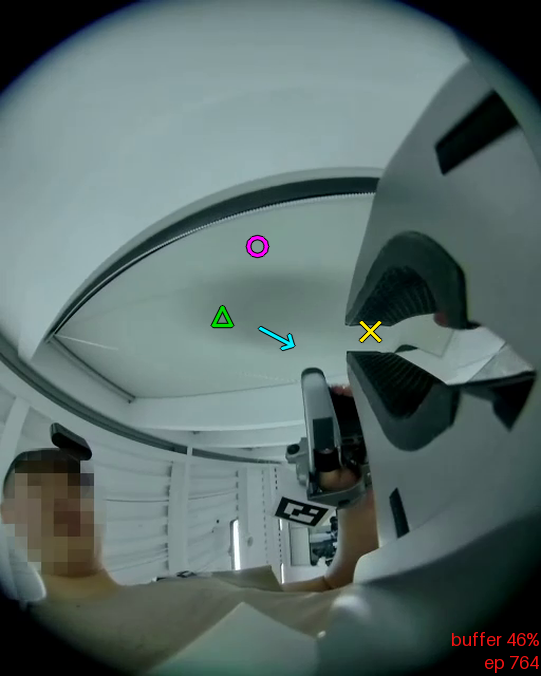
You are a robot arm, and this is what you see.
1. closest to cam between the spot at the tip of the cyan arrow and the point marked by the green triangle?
The point marked by the green triangle
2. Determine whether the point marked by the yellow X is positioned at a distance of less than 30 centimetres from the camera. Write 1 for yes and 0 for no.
0
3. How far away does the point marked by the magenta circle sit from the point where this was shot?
31.6 centimetres
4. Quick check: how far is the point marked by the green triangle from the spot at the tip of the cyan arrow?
25.4 centimetres
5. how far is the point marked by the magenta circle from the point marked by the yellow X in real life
44.1 centimetres
